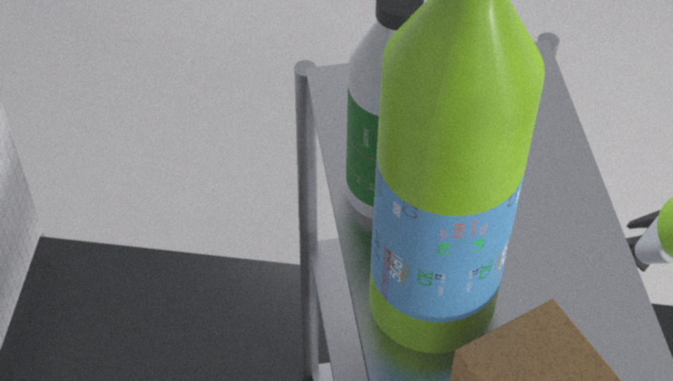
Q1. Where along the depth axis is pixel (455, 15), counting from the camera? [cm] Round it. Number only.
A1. 58

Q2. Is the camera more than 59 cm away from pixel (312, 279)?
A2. Yes

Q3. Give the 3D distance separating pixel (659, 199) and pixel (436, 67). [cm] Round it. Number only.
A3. 191

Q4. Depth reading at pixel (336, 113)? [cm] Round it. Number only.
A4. 92

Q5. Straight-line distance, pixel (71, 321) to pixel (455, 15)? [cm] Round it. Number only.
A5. 91

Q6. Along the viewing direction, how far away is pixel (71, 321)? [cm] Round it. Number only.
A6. 138

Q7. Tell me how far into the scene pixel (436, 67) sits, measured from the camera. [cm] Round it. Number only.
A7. 60

